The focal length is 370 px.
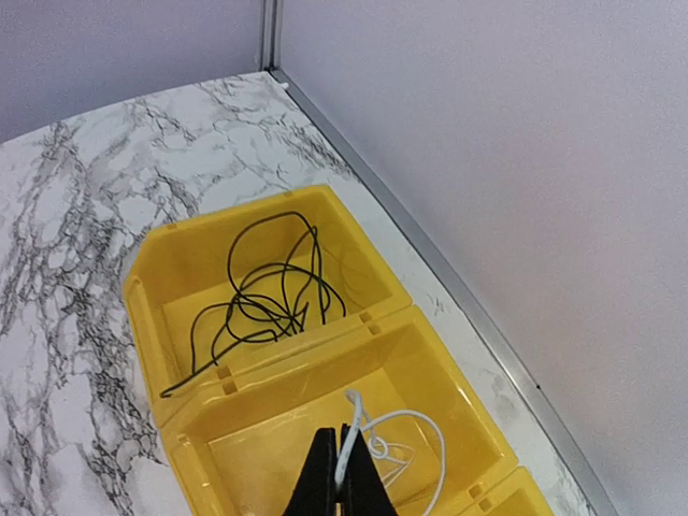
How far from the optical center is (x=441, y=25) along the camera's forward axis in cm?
27.1

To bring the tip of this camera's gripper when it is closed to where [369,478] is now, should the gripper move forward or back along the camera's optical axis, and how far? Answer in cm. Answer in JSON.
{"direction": "back", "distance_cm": 2.7}

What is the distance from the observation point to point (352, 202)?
0.392 m

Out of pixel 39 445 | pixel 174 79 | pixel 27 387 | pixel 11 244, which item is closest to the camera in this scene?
pixel 39 445

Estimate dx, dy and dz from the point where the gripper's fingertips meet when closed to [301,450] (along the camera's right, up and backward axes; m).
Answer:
(-0.024, -0.083, -0.137)

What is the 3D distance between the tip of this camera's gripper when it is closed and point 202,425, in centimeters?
13.3

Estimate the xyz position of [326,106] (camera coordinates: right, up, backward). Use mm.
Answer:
(-13, 210, -499)

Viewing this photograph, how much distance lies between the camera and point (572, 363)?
0.255m

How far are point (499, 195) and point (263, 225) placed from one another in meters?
0.191

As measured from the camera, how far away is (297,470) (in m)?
0.222

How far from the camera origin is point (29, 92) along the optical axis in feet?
1.384

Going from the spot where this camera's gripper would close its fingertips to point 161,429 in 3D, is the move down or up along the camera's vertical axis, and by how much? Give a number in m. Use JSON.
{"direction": "down", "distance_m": 0.056}

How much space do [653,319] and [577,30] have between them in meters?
0.195

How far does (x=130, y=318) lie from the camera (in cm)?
24.0

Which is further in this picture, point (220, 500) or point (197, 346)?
point (197, 346)

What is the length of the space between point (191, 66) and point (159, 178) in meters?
0.310

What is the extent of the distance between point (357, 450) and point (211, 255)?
0.223m

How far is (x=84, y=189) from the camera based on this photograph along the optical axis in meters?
0.356

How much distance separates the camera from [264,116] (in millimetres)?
477

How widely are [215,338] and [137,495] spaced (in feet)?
0.443

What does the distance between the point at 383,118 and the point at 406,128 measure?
4.1 cm

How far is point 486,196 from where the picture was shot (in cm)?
29.8

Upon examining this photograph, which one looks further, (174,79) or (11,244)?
(174,79)

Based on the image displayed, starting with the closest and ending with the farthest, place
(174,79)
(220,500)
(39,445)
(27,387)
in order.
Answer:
1. (220,500)
2. (39,445)
3. (27,387)
4. (174,79)

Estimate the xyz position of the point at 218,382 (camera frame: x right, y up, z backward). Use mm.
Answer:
(-61, -66, -180)

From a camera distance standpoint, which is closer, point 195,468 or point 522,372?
point 195,468

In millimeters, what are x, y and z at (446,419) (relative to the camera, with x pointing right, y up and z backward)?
(70, -104, -211)
